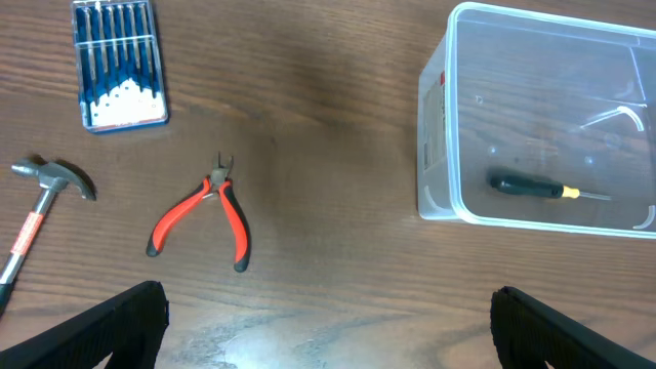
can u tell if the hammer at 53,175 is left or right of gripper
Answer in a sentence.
With respect to the fingers, the hammer at 53,175 is located on the left.
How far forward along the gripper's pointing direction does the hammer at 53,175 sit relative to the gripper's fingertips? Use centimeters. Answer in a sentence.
The forward distance from the fingertips along the approach axis to the hammer at 53,175 is 19 centimeters.
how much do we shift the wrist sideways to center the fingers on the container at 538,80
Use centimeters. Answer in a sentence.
With respect to the gripper tips, the lateral displacement of the container at 538,80 is 24 centimeters right.
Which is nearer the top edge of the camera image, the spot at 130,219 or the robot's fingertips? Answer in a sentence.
The spot at 130,219 is nearer the top of the camera image than the robot's fingertips.
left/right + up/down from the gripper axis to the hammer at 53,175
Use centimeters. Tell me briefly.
You'd move 24 centimeters left and 5 centimeters down.
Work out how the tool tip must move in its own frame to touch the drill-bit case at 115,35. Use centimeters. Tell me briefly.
Shift 21 centimeters left, 6 centimeters up and 28 centimeters forward.
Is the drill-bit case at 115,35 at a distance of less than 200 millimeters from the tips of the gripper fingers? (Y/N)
N
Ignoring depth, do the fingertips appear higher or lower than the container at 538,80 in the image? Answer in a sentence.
In the image, the fingertips appear lower than the container at 538,80.
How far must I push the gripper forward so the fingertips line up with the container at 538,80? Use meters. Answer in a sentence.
Moving straight along its axis, the tool tip reaches the level of the container at 538,80 after 0.32 meters.
